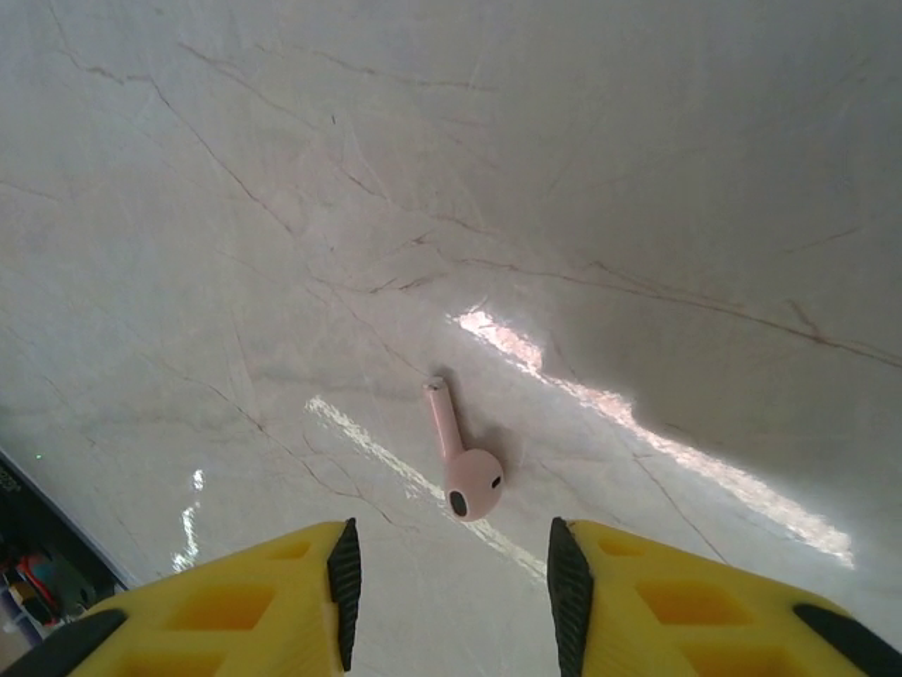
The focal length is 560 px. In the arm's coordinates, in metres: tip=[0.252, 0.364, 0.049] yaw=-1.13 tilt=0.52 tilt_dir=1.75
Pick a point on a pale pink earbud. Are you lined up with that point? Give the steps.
Pale pink earbud: at (474, 476)
Going straight down, the gripper lands at: (533, 448)
Gap right in the picture ≈ -0.010 m
Gap up in the picture ≈ -0.004 m
Picture right, in the arm's axes = (cos(yaw), sin(yaw)) = (cos(-1.13), sin(-1.13)) = (0.427, -0.904)
Picture up, in the arm's axes = (-sin(yaw), cos(yaw)) = (0.904, 0.427)
Move = gap right × picture right + gap up × picture up = -0.010 × (0.427, -0.904) + (-0.004) × (0.904, 0.427) = (-0.008, 0.007) m
New position = tip + move = (0.252, 0.364) + (-0.008, 0.007) = (0.244, 0.371) m
Distance to move = √((-0.008)² + 0.007²) = 0.011 m
Lined up (within 0.02 m)? 0.011 < 0.02, so yes
